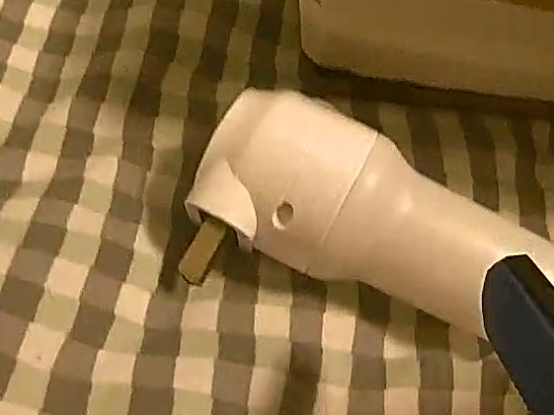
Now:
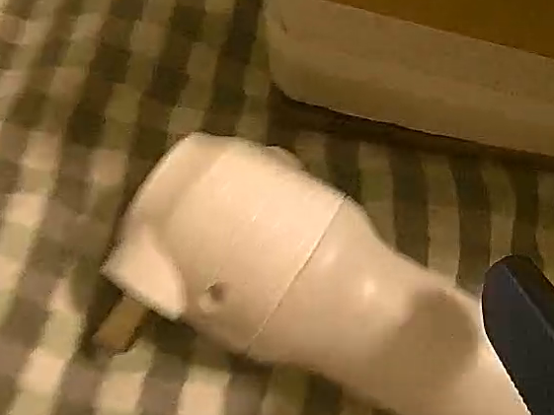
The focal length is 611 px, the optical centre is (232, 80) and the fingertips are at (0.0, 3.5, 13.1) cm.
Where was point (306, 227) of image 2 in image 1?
[351, 156]
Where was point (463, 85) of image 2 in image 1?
[469, 41]
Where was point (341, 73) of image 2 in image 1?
[366, 37]
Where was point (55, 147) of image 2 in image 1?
[122, 117]
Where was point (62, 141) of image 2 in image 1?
[127, 112]
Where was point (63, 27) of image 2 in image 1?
[115, 18]
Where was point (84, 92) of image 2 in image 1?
[142, 70]
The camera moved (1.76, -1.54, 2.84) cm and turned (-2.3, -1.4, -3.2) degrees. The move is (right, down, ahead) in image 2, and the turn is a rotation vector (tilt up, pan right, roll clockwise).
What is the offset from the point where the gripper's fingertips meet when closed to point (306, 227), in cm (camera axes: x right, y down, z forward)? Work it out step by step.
Match in image 1: (351, 156)
Lens distortion: small
With the camera's turn undone = (351, 156) rotated by (2.3, 1.4, 3.2) degrees = (362, 138)
Shift in y = 138 - 227 = -89 px
Pixels from centre = 138 - 80 = 58 px
Depth = (focal length * move down - pixels from centre * move ahead) / shift = (611 * (-1.54) - 58 * 2.84) / (-89) = (-940.94 - 164.72) / (-89) = -1105.66 / (-89) = 12.4 cm
Right of the camera = (x - centre x) * depth / focal length = (306 - 232) * 12.4 / 611 = 1.5 cm
Down from the camera = (y - centre y) * depth / focal length = (227 - 80) * 12.4 / 611 = 3.0 cm
From the fingertips = (right, down, depth) - fingertips = (1.5, 3.0, 12.4) - (0.0, 3.5, 13.1) = (1.5, -0.5, -0.7) cm
Between the fingers? yes
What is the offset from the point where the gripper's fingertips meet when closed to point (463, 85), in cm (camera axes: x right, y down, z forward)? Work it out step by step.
Match in image 1: (469, 41)
Lens distortion: significant, but it mostly cancels in the depth
With the camera's turn undone = (469, 41) rotated by (2.3, 1.4, 3.2) degrees = (490, 30)
Shift in y = 30 - 85 = -55 px
Pixels from centre = 30 - 80 = -50 px
Depth = (focal length * move down - pixels from centre * move ahead) / shift = (611 * (-1.54) - (-50) * 2.84) / (-55) = (-940.94 - (-142)) / (-55) = -798.94 / (-55) = 14.5 cm
Right of the camera ~ 5.8 cm
Down from the camera ~ 0.1 cm
From the fingertips = (right, down, depth) - fingertips = (5.8, 0.1, 14.5) - (0.0, 3.5, 13.1) = (5.8, -3.4, 1.4) cm
Between the fingers? no
